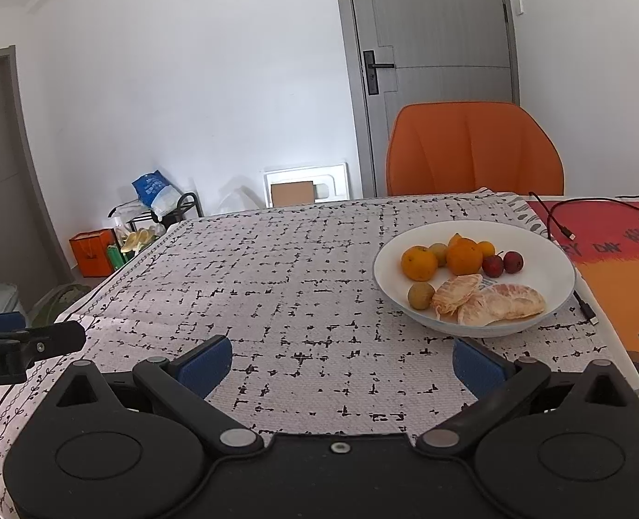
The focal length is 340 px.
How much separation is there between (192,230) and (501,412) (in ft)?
2.180

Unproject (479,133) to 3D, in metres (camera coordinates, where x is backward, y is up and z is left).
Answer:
(-0.794, 0.330, -0.413)

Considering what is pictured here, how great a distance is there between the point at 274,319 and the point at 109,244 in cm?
231.1

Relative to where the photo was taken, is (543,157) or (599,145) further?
(599,145)

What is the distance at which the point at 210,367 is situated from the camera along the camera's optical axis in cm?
11.2

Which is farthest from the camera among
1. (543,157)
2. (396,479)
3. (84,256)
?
(84,256)

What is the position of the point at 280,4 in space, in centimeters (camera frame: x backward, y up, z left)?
(-143.7, 132.0, 22.6)

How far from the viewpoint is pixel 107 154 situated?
199.3cm

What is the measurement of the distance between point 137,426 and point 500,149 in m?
0.939

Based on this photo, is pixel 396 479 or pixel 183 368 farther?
pixel 183 368

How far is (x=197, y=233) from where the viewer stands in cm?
62.7

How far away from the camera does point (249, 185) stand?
1962mm

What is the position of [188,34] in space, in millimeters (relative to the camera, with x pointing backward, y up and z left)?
(-1570, 1272, 769)

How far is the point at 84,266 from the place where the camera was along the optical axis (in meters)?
2.276

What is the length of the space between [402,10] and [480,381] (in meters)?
1.827

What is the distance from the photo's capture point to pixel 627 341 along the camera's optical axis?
222 mm

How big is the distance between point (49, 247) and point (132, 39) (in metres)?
1.690

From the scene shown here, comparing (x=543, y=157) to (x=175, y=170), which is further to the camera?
(x=175, y=170)

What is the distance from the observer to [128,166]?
2.022 m

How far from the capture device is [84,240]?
84.80 inches

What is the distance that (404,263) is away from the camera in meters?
0.356

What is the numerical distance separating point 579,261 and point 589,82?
945 millimetres

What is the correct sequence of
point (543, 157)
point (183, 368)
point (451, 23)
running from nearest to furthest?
point (183, 368) → point (543, 157) → point (451, 23)
